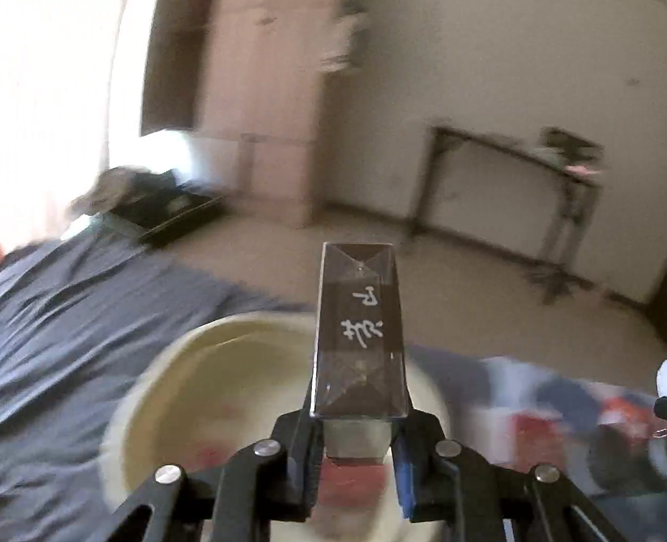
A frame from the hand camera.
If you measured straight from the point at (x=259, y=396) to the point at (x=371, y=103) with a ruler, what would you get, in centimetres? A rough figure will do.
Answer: 191cm
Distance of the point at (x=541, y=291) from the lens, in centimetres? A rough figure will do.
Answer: 167cm
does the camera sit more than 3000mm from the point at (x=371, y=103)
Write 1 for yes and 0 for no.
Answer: 0
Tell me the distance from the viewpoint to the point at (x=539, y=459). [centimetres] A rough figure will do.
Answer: 24cm
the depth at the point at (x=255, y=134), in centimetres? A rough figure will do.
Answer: 163cm
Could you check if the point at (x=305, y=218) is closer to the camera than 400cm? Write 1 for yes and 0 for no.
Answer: 1
